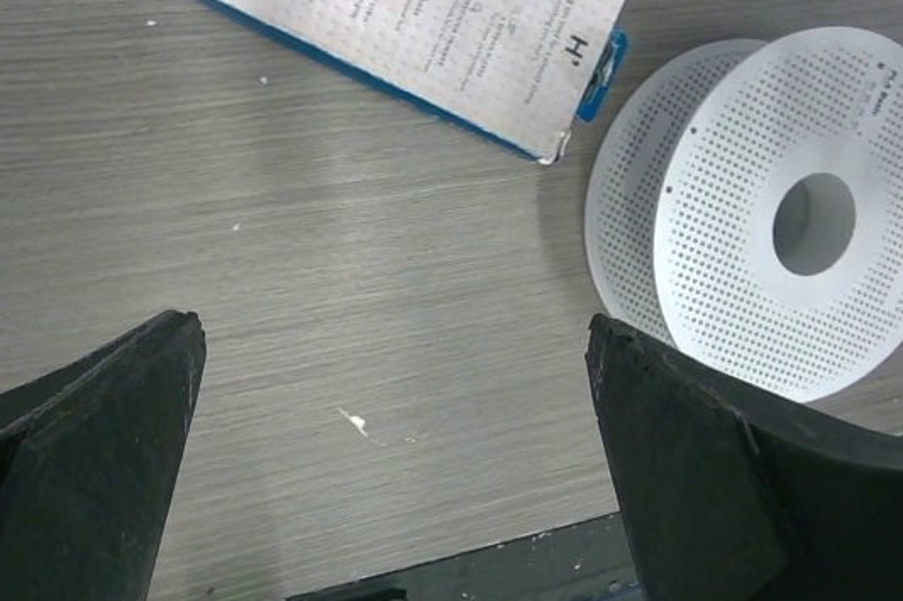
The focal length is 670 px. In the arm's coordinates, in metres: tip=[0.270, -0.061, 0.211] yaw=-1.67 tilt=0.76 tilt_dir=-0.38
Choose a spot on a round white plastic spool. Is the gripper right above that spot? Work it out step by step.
Round white plastic spool: at (788, 275)
Going straight down, the gripper lands at: (295, 221)
Error right in the image ≈ 0.247 m
Error up in the image ≈ -0.027 m
Image right, in the arm's axes = (cos(yaw), sin(yaw)) = (cos(-1.67), sin(-1.67)) = (-0.099, -0.995)
Image up, in the arm's axes = (-sin(yaw), cos(yaw)) = (0.995, -0.099)
Move = error right * image right + error up * image up = 0.247 * (-0.099, -0.995) + (-0.027) * (0.995, -0.099) = (-0.051, -0.243) m
Target = tip + move = (0.270, -0.061) + (-0.051, -0.243) = (0.219, -0.304) m
Length of the move = sqrt((-0.051)^2 + (-0.243)^2) = 0.248 m
Lined up (within 0.02 m)? 0.248 >= 0.02, so no
